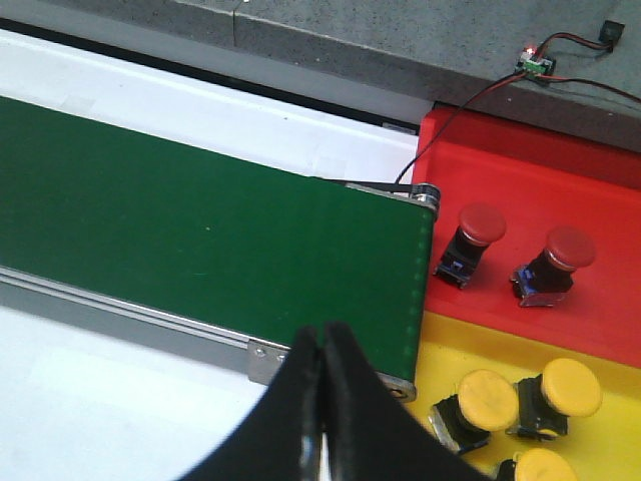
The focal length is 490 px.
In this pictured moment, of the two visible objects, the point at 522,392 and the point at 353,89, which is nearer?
the point at 522,392

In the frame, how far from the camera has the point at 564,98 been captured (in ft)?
1.536

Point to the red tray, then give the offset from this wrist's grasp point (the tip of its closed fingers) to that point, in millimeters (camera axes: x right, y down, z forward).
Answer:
[501,160], offset (198, -106, 426)

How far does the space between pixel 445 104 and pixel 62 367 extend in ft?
1.386

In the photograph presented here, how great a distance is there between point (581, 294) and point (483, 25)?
29.3 cm

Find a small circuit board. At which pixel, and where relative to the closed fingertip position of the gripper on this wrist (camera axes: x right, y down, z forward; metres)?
(532, 61), offset (0.201, -0.190, 0.355)

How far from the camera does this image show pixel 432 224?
39.5 cm

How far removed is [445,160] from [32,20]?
1.640 feet

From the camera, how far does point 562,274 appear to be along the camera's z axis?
1.293 ft

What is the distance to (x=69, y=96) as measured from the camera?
0.532 m

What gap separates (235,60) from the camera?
54.5 centimetres

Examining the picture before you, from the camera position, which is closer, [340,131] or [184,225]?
[184,225]

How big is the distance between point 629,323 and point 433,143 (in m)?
0.240

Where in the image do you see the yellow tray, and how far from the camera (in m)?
(440, 352), 0.401 m

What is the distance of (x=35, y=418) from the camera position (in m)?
0.343

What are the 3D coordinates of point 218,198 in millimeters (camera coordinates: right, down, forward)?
(-77, -23, 384)

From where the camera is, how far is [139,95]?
545mm

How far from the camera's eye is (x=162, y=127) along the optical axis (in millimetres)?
520

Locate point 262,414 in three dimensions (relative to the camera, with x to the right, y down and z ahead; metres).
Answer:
(-0.008, 0.028, 0.076)

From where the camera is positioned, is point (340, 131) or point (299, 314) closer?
point (299, 314)
